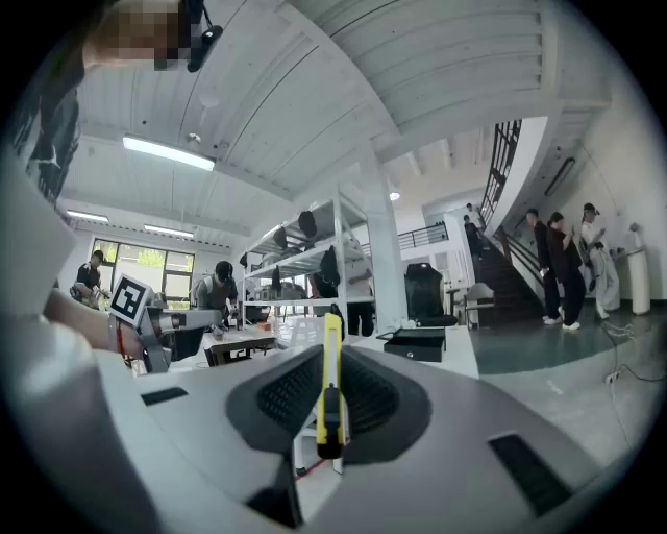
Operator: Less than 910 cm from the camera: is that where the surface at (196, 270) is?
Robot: Yes.
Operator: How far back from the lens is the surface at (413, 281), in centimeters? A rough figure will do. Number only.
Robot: 189
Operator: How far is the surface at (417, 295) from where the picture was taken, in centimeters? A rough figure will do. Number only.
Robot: 183
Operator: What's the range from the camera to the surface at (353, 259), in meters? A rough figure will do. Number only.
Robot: 1.66
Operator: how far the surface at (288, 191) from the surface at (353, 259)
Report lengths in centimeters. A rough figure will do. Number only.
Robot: 176
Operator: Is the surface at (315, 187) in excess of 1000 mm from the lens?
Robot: Yes.
